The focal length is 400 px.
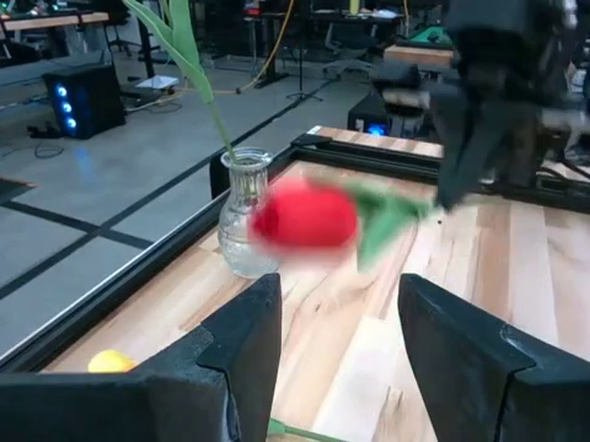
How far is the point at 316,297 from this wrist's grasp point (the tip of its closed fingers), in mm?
309

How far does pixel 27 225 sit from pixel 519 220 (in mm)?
2366

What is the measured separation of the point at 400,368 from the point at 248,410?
0.975 ft

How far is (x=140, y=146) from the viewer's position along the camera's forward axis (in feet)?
10.128

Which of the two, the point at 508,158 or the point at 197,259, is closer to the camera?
the point at 508,158

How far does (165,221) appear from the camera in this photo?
2.177 metres

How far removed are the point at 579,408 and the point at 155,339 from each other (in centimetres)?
36.9

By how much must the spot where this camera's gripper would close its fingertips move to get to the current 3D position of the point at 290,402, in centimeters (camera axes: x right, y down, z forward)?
(-1.6, 12.2, 20.1)

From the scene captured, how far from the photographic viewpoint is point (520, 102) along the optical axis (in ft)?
0.839

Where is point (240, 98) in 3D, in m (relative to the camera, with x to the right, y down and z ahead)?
(-0.578, -1.292, 4.226)

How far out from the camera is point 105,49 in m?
3.457

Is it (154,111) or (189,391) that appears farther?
(154,111)

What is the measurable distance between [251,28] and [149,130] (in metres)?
2.261

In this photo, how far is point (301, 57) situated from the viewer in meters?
4.632

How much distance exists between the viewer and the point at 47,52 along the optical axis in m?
3.552

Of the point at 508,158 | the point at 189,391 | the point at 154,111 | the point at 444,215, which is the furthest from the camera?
the point at 154,111

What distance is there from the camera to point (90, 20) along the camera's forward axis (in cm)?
320.2

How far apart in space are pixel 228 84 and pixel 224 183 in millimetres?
4294

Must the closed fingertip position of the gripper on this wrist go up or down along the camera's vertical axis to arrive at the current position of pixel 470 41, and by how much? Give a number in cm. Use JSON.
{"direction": "up", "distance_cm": 13.6}

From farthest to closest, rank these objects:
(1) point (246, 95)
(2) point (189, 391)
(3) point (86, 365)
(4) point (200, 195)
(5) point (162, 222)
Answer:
(1) point (246, 95) → (4) point (200, 195) → (5) point (162, 222) → (3) point (86, 365) → (2) point (189, 391)

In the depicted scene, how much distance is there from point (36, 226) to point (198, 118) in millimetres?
1883

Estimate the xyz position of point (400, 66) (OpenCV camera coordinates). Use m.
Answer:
(0.081, -0.118, 0.304)

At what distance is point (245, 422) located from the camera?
68 millimetres

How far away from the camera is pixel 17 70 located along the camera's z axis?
9.535 feet

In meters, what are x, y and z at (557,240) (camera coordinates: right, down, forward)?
(0.337, 0.024, 0.500)

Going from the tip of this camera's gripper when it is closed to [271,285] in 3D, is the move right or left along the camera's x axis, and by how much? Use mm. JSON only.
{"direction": "left", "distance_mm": 18}

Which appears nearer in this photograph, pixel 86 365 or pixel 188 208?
pixel 86 365
